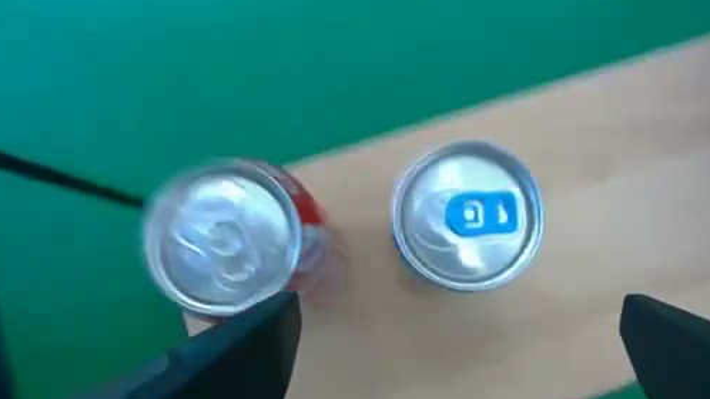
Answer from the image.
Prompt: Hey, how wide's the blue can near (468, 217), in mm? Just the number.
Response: 52

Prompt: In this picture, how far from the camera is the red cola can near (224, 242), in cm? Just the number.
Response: 16.2

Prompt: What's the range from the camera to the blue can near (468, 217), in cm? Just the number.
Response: 15.7

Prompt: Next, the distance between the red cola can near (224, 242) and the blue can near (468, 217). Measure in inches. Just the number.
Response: 3.4

